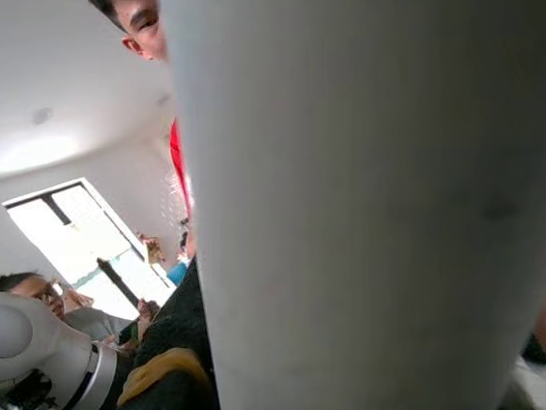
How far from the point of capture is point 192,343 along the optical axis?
7.0cm

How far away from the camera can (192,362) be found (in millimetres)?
69

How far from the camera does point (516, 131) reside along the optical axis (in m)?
0.042

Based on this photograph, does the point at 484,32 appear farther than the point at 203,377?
No

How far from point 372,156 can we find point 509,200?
1.7cm

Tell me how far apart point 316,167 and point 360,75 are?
1.1 cm

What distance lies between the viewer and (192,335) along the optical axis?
0.229 ft

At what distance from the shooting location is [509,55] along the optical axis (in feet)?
0.127

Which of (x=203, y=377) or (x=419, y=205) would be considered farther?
(x=203, y=377)

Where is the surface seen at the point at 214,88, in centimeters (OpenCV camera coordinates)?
(-0.7, -1.4, 4.8)

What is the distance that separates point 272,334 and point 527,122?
0.139 ft

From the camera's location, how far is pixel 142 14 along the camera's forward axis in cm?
72.9

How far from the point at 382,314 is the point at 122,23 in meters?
0.846

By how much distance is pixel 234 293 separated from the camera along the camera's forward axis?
59mm

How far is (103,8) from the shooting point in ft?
2.413

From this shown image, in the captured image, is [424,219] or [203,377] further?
[203,377]

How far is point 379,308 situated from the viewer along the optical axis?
0.051 m

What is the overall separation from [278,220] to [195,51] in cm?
2.3

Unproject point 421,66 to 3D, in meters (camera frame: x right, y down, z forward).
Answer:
(0.015, -0.014, 0.039)

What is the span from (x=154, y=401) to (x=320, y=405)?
2.7 centimetres

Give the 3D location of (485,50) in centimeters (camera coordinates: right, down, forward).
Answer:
(2.1, -1.6, 3.8)
